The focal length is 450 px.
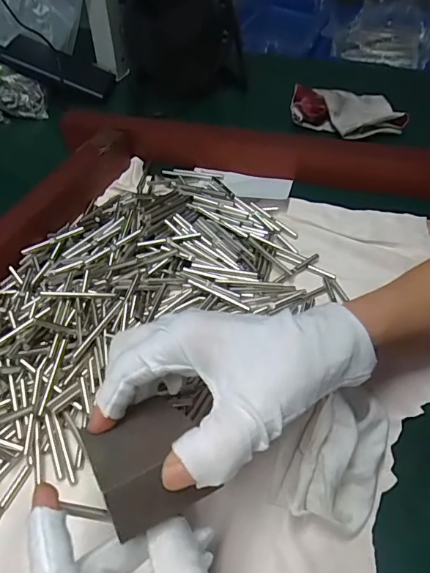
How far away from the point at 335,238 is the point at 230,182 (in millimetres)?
128

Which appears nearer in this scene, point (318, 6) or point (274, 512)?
point (274, 512)

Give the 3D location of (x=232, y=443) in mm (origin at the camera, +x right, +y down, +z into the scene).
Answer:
(7, 64, 183)

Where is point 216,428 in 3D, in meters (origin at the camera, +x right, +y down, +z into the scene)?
(0.001, 0.059, 0.187)

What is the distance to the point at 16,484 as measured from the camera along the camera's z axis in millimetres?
267

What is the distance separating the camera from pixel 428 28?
1.078 meters

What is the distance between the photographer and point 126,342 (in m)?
0.241

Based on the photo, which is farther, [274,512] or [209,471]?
[274,512]

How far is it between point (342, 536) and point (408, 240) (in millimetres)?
240

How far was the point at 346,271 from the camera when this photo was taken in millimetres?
364

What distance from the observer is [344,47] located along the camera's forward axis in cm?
123.9

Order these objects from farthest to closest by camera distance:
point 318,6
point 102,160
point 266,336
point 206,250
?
point 318,6
point 102,160
point 206,250
point 266,336

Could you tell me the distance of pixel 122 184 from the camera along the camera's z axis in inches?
17.50

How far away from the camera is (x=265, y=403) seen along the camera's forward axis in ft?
0.651

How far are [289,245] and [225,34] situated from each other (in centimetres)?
29.6

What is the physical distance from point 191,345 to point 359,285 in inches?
7.66

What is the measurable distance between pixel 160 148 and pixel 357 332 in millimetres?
328

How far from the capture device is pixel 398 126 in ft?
1.554

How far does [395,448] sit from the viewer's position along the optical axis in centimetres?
27.6

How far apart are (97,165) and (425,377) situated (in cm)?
33.6

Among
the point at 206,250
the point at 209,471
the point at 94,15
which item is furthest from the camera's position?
the point at 94,15

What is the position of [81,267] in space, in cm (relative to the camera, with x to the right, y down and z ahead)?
(-10.9, -1.6, 36.4)

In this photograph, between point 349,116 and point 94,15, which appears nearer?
point 349,116
